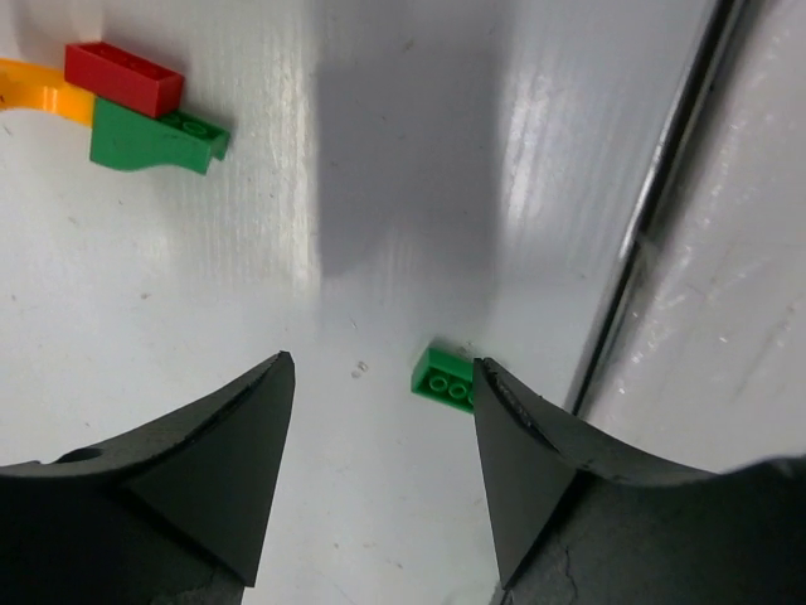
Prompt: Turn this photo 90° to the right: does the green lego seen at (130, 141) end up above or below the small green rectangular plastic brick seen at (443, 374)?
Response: Above.

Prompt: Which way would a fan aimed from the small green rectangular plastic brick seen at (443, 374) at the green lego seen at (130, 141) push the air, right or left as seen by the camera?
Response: Left.

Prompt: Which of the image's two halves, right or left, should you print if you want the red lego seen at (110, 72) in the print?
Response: Left.

